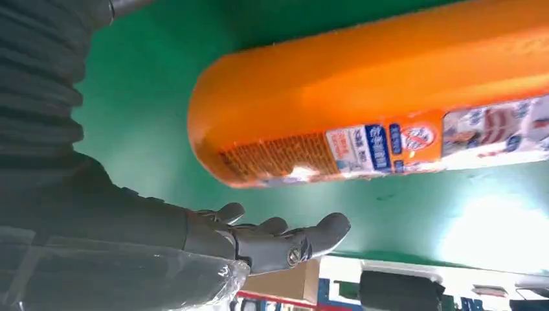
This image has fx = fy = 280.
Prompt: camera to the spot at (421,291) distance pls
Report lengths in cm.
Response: 74.8

